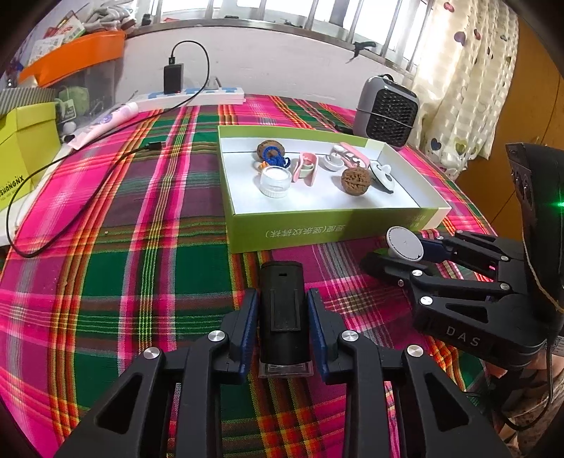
Who's farther from the camera here, pixel 297,183 or pixel 221,158?
Pixel 297,183.
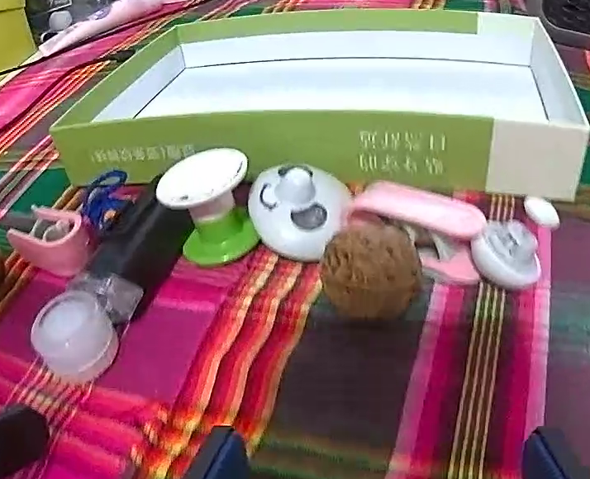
Who's farther from the camera here, pixel 487,241 or pixel 527,178?
Pixel 527,178.
